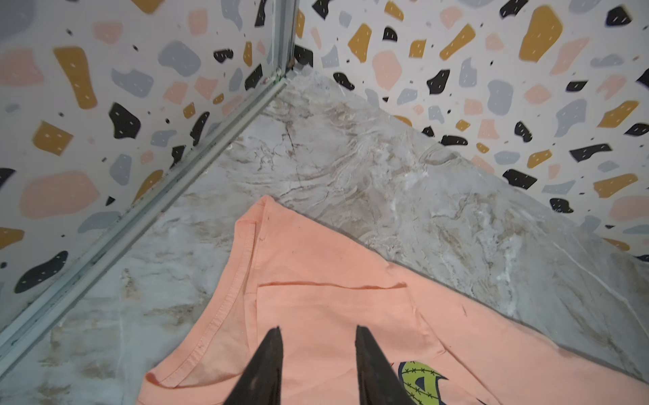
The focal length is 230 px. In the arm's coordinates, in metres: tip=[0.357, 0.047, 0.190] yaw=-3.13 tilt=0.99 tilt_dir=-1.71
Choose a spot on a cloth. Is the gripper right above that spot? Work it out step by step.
Cloth: at (303, 280)
Going straight down, the gripper lands at: (280, 347)
Error right in the image ~ 0.023 m
Error up in the image ~ 0.068 m
Image right, in the arm's axes = (cos(yaw), sin(yaw)) = (cos(-3.13), sin(-3.13)) = (-1.000, -0.012)
Image up, in the arm's axes = (-sin(yaw), cos(yaw)) = (0.012, -1.000)
Move = error right * image right + error up * image up = 0.023 * (-1.000, -0.012) + 0.068 * (0.012, -1.000) = (-0.022, -0.068) m
Goal = tip + move = (0.357, 0.047) + (-0.022, -0.068) = (0.335, -0.021) m
Length of the move = sqrt((-0.022)**2 + (-0.068)**2) = 0.071 m
Lined up (within 0.02 m)? 0.071 >= 0.02, so no
